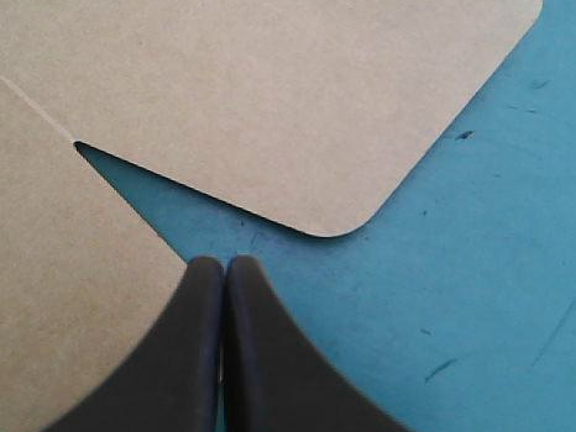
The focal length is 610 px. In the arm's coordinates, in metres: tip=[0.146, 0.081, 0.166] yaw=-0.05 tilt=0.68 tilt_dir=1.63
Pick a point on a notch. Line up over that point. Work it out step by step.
Notch: at (88, 146)
Spot straight below the gripper: (241, 316)
Offset right in the picture ≈ -0.056 m
Offset up in the picture ≈ 0.059 m
Picture right, in the arm's axes = (cos(yaw), sin(yaw)) = (cos(-0.05), sin(-0.05)) = (0.999, -0.050)
Picture up, in the arm's axes = (-sin(yaw), cos(yaw)) = (0.050, 0.999)
Move = offset right · picture right + offset up · picture up = -0.056 · (0.999, -0.050) + 0.059 · (0.050, 0.999) = (-0.053, 0.062) m
Goal = tip + move = (0.146, 0.081) + (-0.053, 0.062) = (0.093, 0.143) m
Distance to move = √((-0.053)² + 0.062²) = 0.082 m
Lined up already (within 0.02 m)? 0.082 ≥ 0.02, so no
